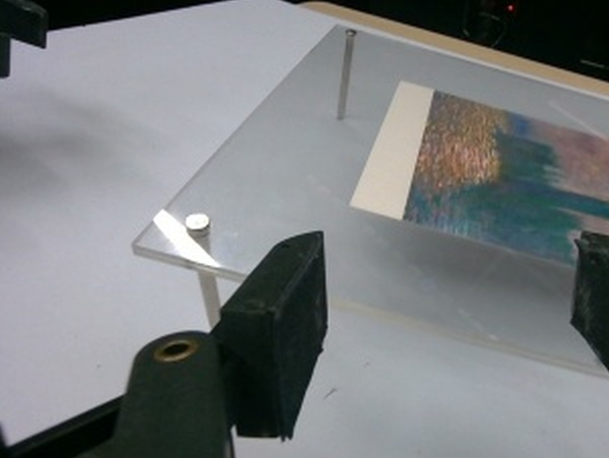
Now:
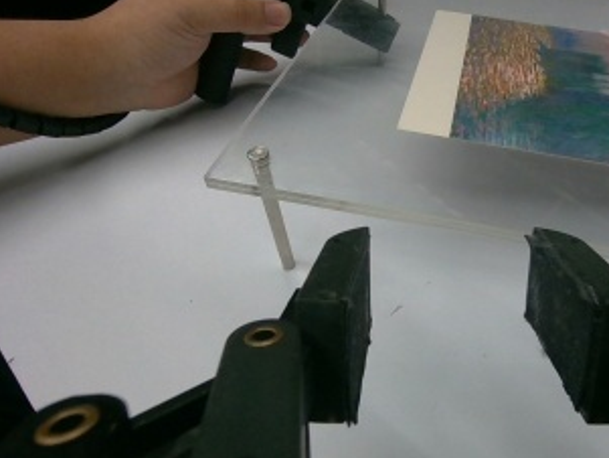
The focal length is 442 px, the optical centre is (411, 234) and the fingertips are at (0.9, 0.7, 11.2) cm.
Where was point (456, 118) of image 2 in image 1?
[410, 199]
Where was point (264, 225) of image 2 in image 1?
[197, 303]
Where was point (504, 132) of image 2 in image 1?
[457, 219]
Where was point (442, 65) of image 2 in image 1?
[400, 140]
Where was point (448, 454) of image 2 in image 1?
out of view
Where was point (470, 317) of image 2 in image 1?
[409, 407]
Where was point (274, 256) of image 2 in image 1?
[205, 326]
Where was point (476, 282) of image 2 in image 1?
[419, 370]
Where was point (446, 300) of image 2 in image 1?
[384, 387]
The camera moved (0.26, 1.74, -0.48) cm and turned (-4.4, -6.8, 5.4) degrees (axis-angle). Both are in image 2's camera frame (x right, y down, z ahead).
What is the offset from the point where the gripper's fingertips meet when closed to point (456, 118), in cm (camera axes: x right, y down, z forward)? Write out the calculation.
Match in image 1: (410, 199)
Lens distortion: small
Without the rotation = (410, 199) rotated by (4.4, 6.8, -5.4) degrees = (458, 162)
Shift in y = 162 − 118 = 44 px
Pixels from centre = 162 − 234 = -72 px
Depth = (focal length × move down − pixels from centre × move ahead) / shift = (442 × 1.74 − (-72) × (-0.48)) / 44 = (769.08 − 34.56) / 44 = 734.52 / 44 = 16.7 cm
Right of the camera = (x − centre x) × depth / focal length = (456 − 411) × 16.7 / 442 = 1.7 cm
Down from the camera = (y − centre y) × depth / focal length = (118 − 234) × 16.7 / 442 = -4.4 cm
Offset = (right, down, depth) − fingertips = (1.7, -4.4, 16.7) − (0.9, 0.7, 11.2) = (0.8, -5.1, 5.5) cm
Between the fingers? no
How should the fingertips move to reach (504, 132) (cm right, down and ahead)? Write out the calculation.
Match in image 1: (457, 219)
Lens distortion: small
Without the rotation = (457, 219) rotated by (4.4, 6.8, -5.4) degrees = (508, 177)
Shift in y = 177 − 132 = 45 px
Pixels from centre = 177 − 234 = -57 px
Depth = (focal length × move down − pixels from centre × move ahead) / shift = (442 × 1.74 − (-57) × (-0.48)) / 45 = (769.08 − 27.36) / 45 = 741.72 / 45 = 16.5 cm
Right of the camera = (x − centre x) × depth / focal length = (504 − 411) × 16.5 / 442 = 3.5 cm
Down from the camera = (y − centre y) × depth / focal length = (132 − 234) × 16.5 / 442 = -3.8 cm
Offset = (right, down, depth) − fingertips = (3.5, -3.8, 16.5) − (0.9, 0.7, 11.2) = (2.6, -4.5, 5.3) cm
Between the fingers? no
